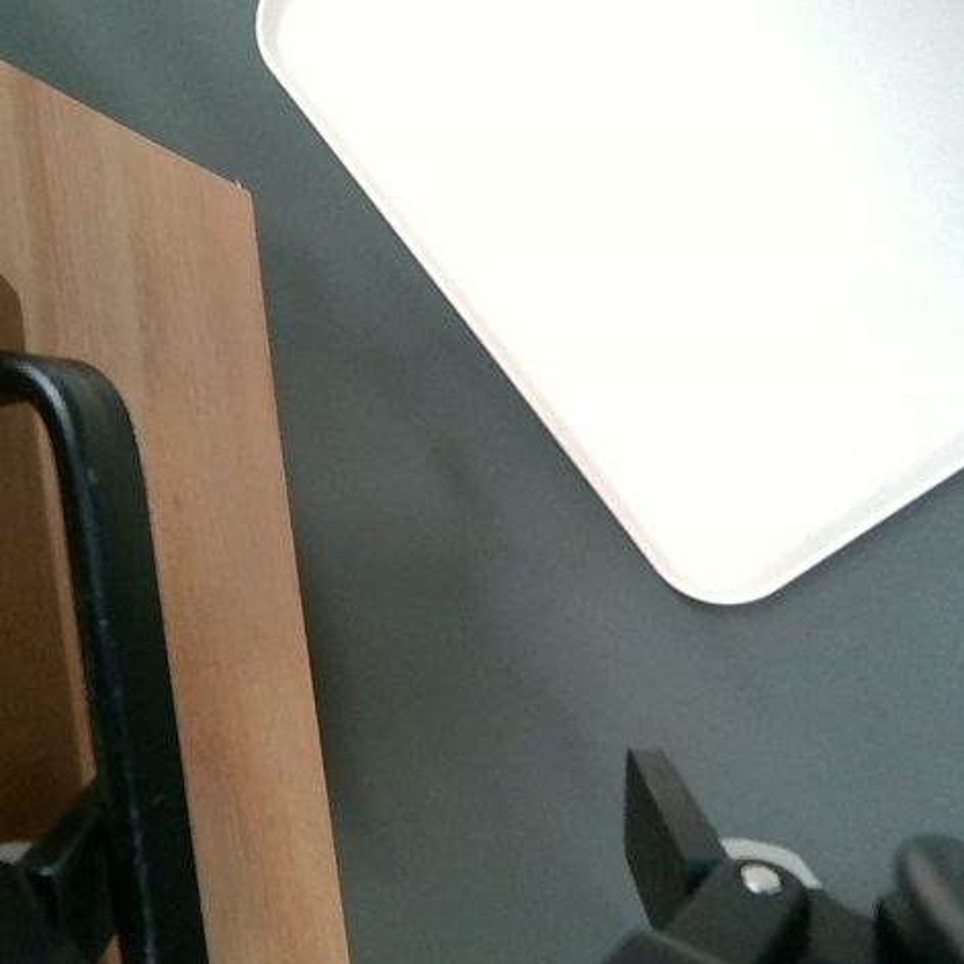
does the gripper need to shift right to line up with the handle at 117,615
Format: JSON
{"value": false}
